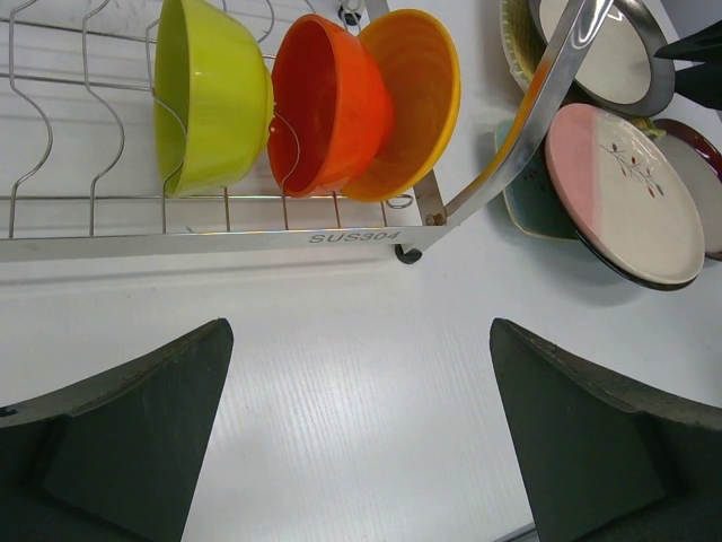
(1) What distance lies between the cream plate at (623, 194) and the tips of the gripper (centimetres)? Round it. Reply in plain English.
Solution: 40 cm in a straight line.
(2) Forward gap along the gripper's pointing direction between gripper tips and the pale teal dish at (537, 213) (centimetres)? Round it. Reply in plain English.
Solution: About 24 cm, forward only.
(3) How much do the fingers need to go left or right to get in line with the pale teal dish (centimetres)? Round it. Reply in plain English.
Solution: That's 17 cm to the right.
